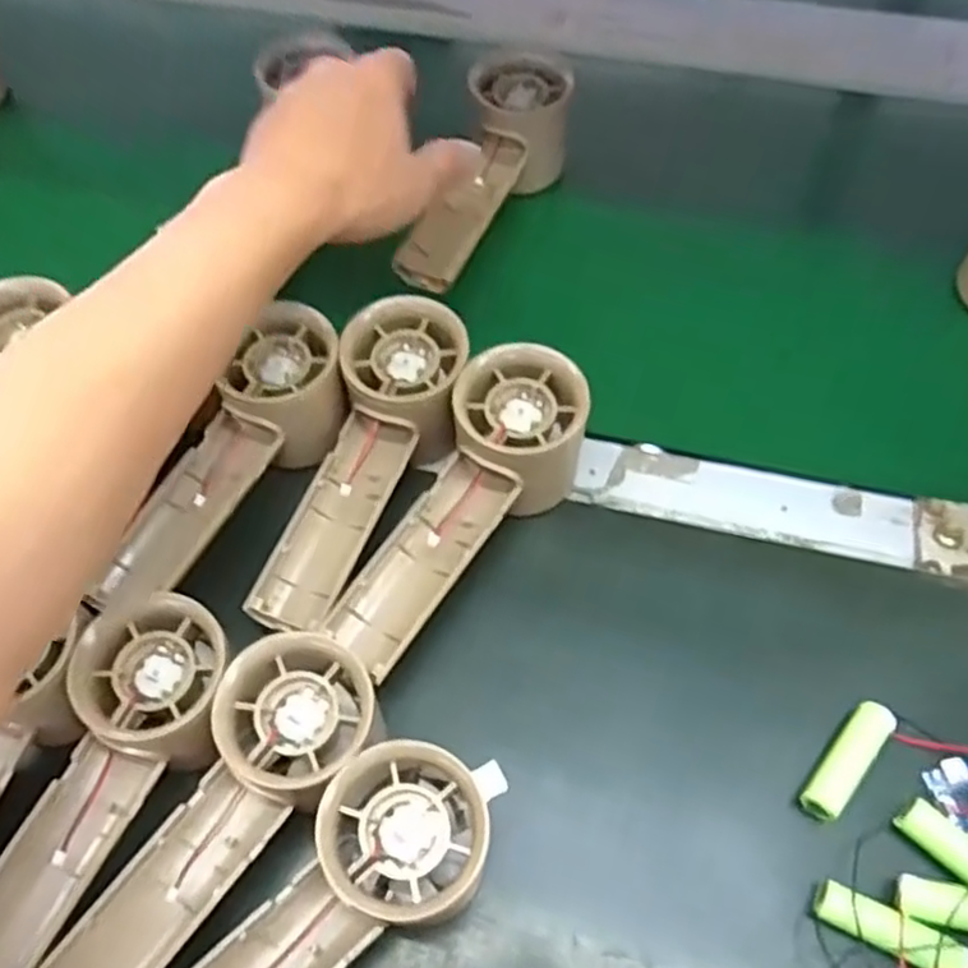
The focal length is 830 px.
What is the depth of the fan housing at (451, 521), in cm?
36.2
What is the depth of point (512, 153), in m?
0.431
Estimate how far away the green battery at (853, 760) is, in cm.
32.5
